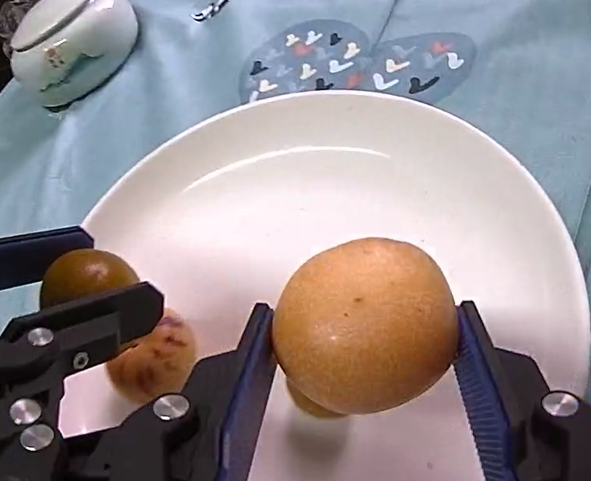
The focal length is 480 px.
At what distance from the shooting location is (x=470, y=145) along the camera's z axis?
20.2cm

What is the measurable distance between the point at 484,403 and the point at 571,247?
10.1 cm

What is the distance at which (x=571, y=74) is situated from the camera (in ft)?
0.78

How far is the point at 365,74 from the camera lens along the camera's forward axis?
0.30m

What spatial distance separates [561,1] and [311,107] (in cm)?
20.3

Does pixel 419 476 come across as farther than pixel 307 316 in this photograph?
Yes

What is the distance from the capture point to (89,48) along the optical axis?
0.38m

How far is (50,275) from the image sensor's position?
0.494ft

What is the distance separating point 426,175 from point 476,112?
63mm

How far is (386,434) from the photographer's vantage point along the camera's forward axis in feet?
0.57

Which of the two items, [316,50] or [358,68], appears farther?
[316,50]

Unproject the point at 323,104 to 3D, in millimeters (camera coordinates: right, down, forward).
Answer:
(14, -72, 248)

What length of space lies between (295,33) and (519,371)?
1.063 feet

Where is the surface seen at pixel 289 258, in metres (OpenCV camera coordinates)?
(-0.003, 0.008, 0.233)

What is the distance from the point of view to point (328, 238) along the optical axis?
9.11 inches

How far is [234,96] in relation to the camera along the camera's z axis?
0.33m

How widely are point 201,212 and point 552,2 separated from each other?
27.7 centimetres

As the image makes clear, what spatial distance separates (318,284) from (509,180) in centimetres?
12.1

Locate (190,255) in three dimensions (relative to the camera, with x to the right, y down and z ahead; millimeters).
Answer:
(-57, 9, 255)

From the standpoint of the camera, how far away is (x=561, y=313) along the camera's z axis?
15.2cm

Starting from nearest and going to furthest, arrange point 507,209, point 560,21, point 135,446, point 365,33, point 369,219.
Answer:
point 135,446
point 507,209
point 369,219
point 560,21
point 365,33

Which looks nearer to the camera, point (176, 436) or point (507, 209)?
point (176, 436)

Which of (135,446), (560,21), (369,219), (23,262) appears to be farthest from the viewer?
(560,21)
